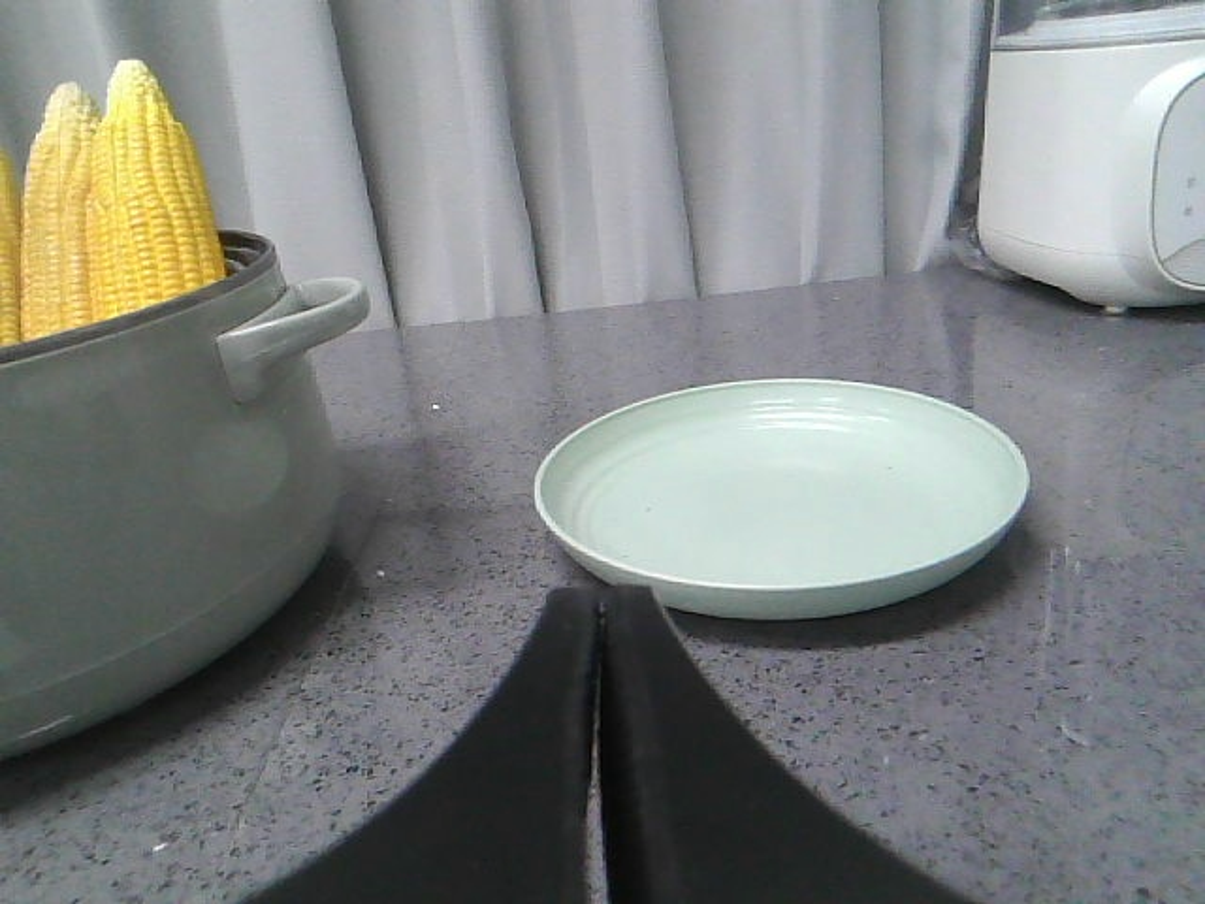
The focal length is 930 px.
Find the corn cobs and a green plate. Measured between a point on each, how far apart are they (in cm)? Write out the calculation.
Corn cobs: at (142, 189), depth ~ 37.5 cm
Green plate: at (782, 494), depth ~ 41.5 cm
Difference in the image plane ~ 29.1 cm
Depth difference = 41.5 - 37.5 = 4.0 cm
Straight-line distance = sqrt(difference in the image plane**2 + depth difference**2) = sqrt(29.1**2 + 4.0**2) = 29.4 cm
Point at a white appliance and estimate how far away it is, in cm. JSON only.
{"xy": [1102, 153], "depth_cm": 56.6}
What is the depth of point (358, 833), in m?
0.066
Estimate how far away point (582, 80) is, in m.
0.732
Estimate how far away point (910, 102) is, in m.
0.736
